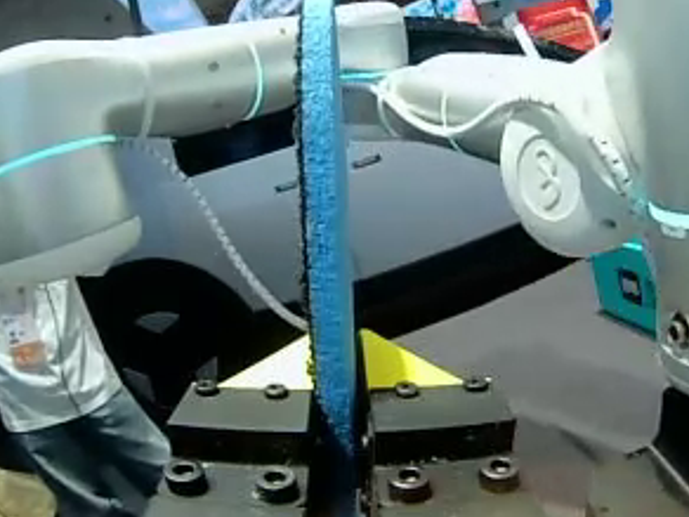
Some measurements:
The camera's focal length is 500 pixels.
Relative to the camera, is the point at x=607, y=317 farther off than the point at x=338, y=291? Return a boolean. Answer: True
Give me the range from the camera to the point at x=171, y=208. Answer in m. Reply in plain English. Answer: The point at x=171, y=208 has a depth from the camera of 2.653 m.
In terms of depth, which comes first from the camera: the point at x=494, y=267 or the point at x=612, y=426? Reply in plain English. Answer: From the camera's viewpoint, the closer of the point at x=494, y=267 and the point at x=612, y=426 is the point at x=612, y=426.
